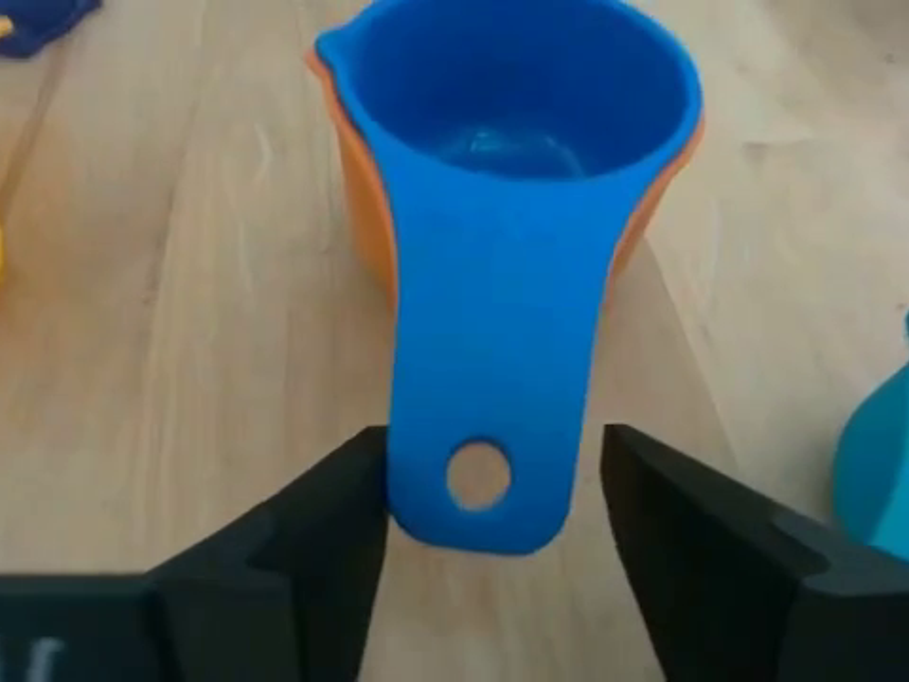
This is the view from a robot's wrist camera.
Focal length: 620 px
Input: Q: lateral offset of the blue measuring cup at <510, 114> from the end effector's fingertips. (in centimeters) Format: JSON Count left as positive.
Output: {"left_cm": -1.0}
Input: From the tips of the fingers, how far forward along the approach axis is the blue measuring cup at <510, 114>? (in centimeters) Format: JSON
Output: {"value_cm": 8.7}
